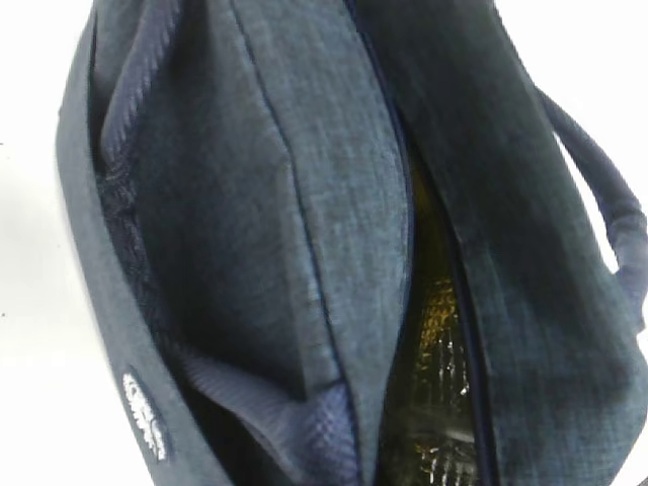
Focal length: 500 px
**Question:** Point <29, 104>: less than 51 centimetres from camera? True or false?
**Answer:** true

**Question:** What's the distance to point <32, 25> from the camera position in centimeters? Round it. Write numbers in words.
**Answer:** twenty-seven centimetres

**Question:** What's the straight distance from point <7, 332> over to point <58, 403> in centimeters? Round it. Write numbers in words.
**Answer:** five centimetres

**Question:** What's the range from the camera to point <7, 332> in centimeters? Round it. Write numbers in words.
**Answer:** twenty-six centimetres

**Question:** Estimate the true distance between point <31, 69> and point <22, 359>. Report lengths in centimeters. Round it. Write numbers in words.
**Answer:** fifteen centimetres

